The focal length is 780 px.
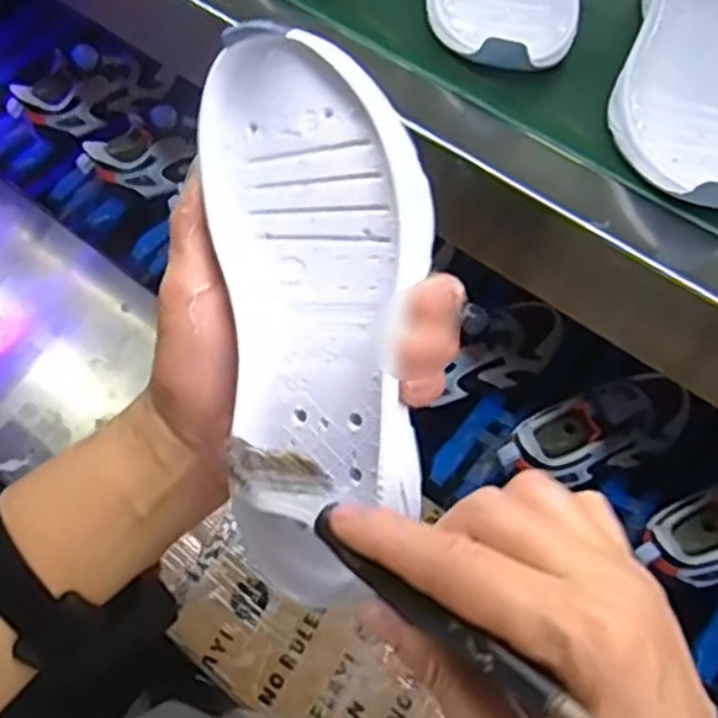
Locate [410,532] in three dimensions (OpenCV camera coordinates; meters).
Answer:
(0.016, 0.055, 0.252)

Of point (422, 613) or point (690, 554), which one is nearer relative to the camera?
point (422, 613)

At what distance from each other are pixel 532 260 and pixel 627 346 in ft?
0.42

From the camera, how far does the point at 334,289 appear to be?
306 mm

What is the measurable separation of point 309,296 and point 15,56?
2.766 ft

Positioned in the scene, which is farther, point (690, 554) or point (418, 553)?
point (690, 554)

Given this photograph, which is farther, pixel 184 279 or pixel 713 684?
pixel 713 684

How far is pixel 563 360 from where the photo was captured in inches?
32.17

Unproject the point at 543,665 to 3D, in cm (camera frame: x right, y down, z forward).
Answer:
(5.1, 8.5, 22.5)

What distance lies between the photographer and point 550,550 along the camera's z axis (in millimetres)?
245

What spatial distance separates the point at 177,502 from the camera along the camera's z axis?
343 millimetres

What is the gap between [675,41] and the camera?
1.420 feet

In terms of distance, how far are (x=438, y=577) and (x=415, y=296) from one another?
0.330 ft

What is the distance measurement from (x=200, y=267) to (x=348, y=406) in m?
0.08

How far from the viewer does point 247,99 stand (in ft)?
0.97

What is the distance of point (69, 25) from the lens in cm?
96.9

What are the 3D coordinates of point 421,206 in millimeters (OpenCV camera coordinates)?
(23, -56, 287)

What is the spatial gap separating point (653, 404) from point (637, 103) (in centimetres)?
39.3

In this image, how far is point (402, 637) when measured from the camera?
25.6 centimetres

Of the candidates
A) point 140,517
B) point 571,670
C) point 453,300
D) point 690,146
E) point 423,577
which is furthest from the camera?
point 690,146

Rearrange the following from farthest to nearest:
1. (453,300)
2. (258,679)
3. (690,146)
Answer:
1. (258,679)
2. (690,146)
3. (453,300)

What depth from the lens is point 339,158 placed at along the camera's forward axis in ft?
0.96
